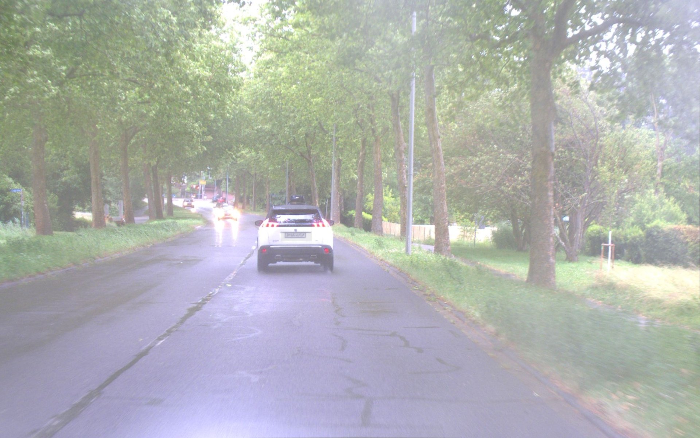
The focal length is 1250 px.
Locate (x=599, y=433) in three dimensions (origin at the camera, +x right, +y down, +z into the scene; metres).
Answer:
(1.77, 1.52, 8.75)

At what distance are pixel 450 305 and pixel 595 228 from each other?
4731cm

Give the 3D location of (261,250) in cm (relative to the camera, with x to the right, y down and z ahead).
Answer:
(-191, 79, 2764)

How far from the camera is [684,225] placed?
77620mm

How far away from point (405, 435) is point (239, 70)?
5220 centimetres

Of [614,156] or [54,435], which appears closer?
[54,435]

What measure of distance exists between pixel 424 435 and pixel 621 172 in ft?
165

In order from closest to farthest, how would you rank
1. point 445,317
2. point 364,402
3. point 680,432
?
point 680,432
point 364,402
point 445,317

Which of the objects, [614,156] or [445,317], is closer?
[445,317]

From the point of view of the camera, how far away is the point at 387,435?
8599mm

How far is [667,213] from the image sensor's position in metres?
78.7

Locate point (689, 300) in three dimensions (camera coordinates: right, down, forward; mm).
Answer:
(9227, 2311, 33699)

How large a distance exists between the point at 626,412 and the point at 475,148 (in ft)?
183

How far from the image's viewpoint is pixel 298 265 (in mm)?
28177

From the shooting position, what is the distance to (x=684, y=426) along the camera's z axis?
843 centimetres

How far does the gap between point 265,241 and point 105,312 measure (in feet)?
33.3

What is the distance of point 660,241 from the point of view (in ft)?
224

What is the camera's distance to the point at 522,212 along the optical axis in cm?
7010

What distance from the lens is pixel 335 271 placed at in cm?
2782

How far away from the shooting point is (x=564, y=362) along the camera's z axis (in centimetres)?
1143

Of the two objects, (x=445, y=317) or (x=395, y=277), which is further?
(x=395, y=277)

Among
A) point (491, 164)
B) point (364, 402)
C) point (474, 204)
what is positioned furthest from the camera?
point (474, 204)

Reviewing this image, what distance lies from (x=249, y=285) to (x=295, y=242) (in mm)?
2892
